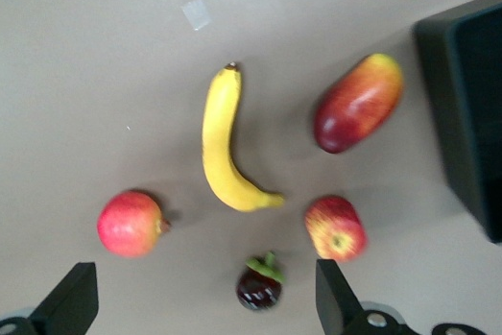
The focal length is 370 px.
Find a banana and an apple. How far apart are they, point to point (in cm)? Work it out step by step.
Banana: at (227, 147), depth ≈ 43.9 cm
Apple: at (336, 227), depth ≈ 42.6 cm
Gap across the image ≈ 15.5 cm
Depth gap = 43.9 - 42.6 = 1.3 cm
Distance = √(gap across the image² + depth gap²) = √(15.5² + 1.3²) = 15.6 cm
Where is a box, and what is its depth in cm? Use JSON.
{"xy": [489, 114], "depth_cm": 44.0}
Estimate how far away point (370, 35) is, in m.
0.41
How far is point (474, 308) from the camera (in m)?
0.53
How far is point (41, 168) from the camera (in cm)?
48.3
